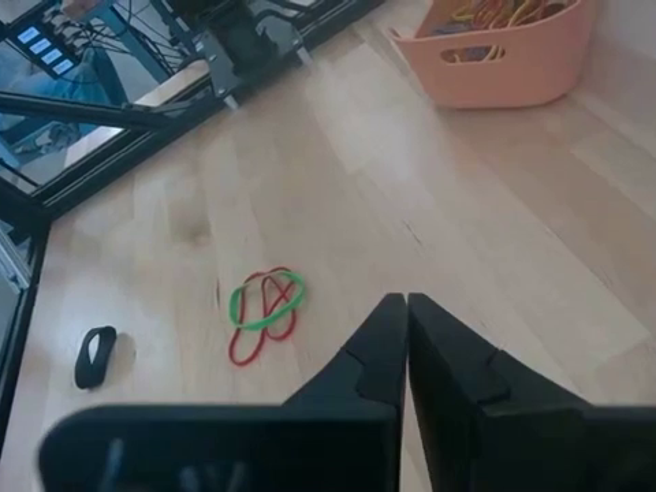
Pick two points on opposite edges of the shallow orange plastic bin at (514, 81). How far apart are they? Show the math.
Real span ≈ 12.8 cm
Edges: (402, 53), (584, 53)
Apparent span = 584 - 402 = 182 px
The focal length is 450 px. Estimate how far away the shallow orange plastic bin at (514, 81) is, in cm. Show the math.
Distance from the camera = focal length * real span / apparent span = 450 * 12.8 / 182 = 31.6 cm
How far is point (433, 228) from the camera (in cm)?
31.8
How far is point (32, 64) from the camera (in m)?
1.629
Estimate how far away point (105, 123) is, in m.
0.522
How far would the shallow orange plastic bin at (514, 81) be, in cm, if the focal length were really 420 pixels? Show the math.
Distance from the camera = focal length * real span / apparent span = 420 * 12.8 / 182 = 29.5 cm
